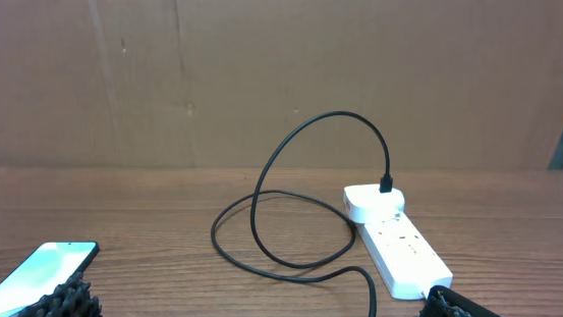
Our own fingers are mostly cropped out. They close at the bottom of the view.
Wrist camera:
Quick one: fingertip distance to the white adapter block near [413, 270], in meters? About 0.283 meters.
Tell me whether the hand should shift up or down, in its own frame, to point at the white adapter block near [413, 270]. Down.
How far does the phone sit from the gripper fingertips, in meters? About 0.382 meters.
